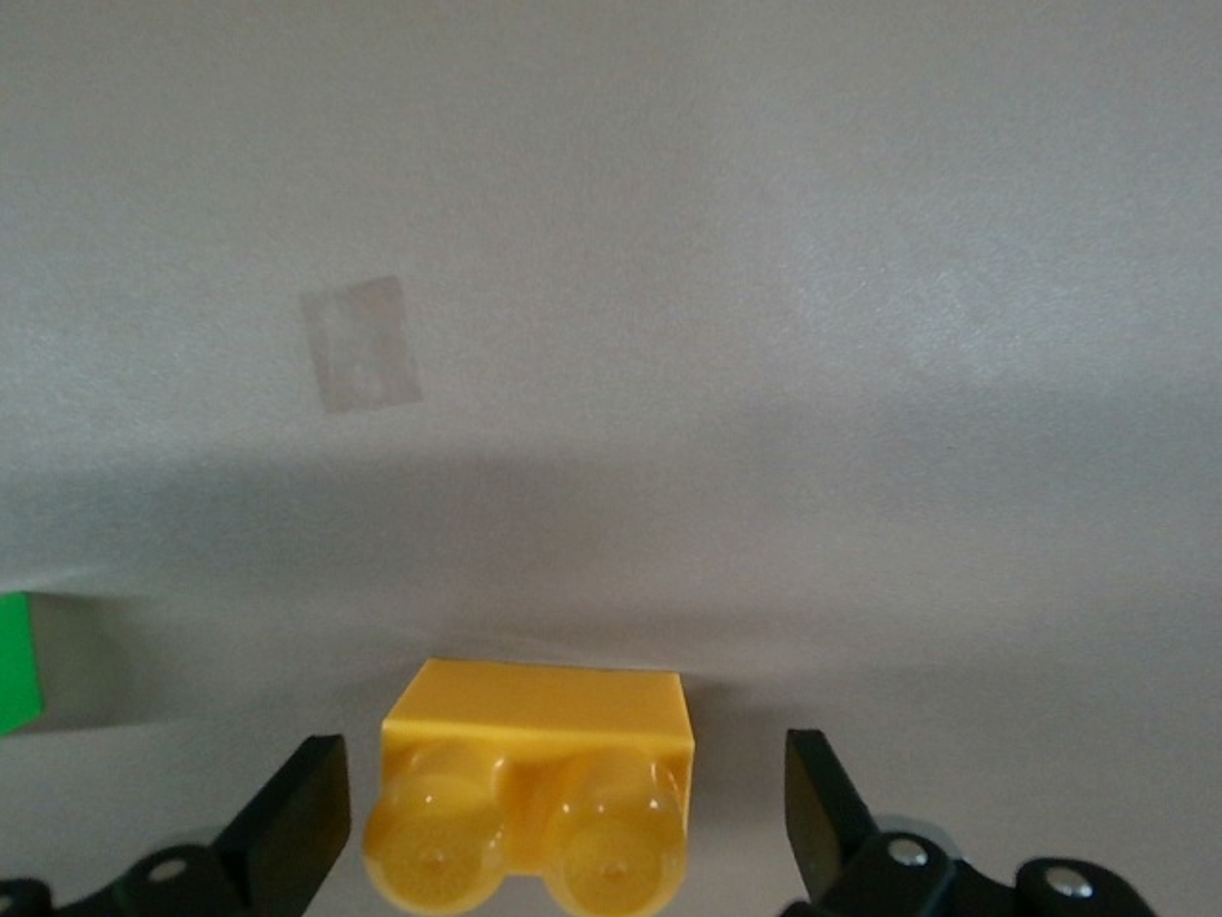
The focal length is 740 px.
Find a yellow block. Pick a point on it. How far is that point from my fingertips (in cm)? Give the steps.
Where the fingertips would meet: at (570, 746), depth ~ 16.4 cm
Yellow block: at (548, 772), depth ~ 14.6 cm
Ahead = object depth - fingertip depth = 14.6 - 16.4 = -1.8 cm
Right of the fingertips ~ -0.3 cm
Down from the fingertips ~ -0.2 cm
Distance = sqrt(ahead**2 + right**2 + down**2) = sqrt((-1.8)**2 + (-0.3)**2 + (-0.2)**2) = 1.8 cm
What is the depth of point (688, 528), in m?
0.18
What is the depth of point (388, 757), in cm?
14.5
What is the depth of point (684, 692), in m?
0.18
